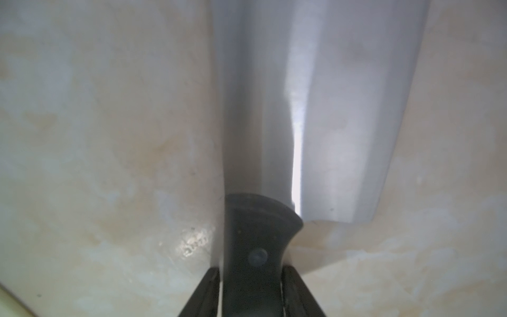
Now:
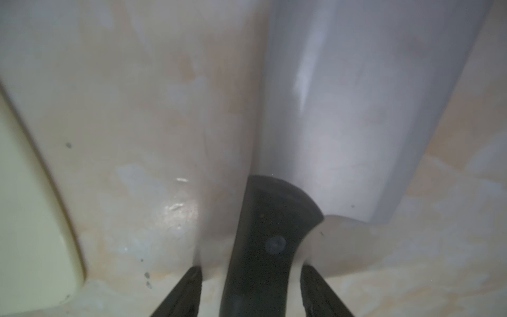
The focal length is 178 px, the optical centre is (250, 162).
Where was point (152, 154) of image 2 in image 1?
[94, 287]
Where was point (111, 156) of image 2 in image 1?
[68, 293]
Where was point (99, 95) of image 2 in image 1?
[48, 263]
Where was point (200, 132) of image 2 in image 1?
[119, 269]
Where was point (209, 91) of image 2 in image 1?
[114, 246]
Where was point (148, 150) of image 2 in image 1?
[90, 285]
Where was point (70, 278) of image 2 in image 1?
out of view
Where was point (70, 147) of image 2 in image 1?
[41, 294]
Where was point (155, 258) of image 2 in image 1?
out of view
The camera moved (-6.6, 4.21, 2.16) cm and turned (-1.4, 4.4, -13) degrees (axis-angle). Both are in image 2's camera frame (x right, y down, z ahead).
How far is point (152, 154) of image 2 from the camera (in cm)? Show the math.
In image 1: (94, 287)
Lens distortion: small, but non-square pixels can throw off triangulation
Depth by eye ≈ 6.9 cm
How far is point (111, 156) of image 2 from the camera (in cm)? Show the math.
In image 1: (68, 293)
Lens distortion: small, but non-square pixels can throw off triangulation
Depth by eye ≈ 6.9 cm
